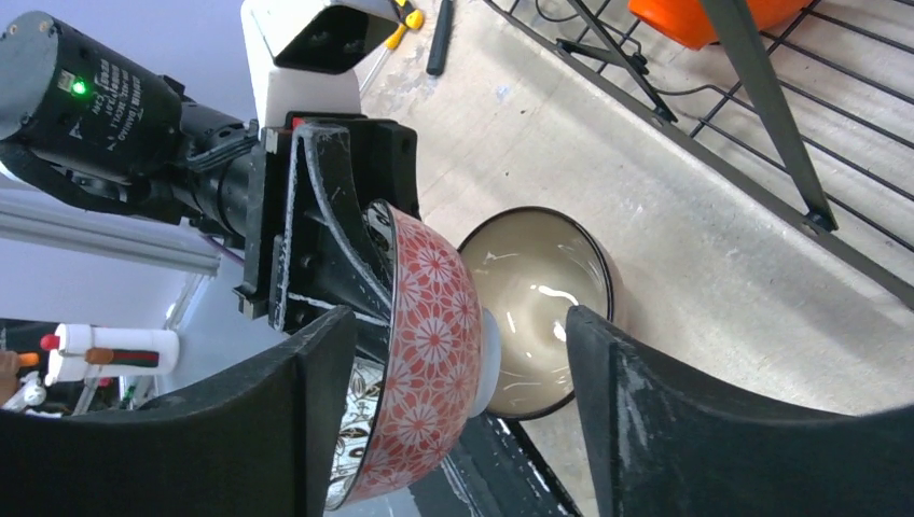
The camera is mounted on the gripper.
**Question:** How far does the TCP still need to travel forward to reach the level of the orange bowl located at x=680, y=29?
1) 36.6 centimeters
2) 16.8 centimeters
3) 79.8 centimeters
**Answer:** 2)

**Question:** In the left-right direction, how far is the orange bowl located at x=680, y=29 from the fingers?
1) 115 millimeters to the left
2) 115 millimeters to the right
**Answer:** 2)

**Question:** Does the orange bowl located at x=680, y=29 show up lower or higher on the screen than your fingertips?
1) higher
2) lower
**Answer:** 1)

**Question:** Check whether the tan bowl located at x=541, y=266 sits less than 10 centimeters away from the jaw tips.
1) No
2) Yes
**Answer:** 1)

